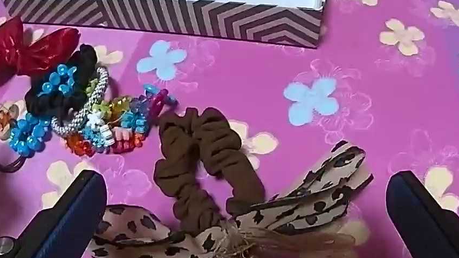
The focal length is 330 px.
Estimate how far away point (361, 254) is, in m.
0.147
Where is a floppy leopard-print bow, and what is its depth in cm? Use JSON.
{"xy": [152, 257], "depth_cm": 12.8}
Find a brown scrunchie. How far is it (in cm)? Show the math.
Position in the image: (194, 135)
Edge pixels: (158, 186), (240, 146)
Size in pixels = √((240 - 158)² + (186 - 146)²) = 91 px
Actual size ≈ 4.9 cm
Depth = focal length · actual size / size in pixels = 330 · 4.9 / 91 = 17.8 cm
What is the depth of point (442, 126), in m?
0.191
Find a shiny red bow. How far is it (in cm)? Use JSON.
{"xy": [9, 50], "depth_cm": 24.5}
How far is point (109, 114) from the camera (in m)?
0.194
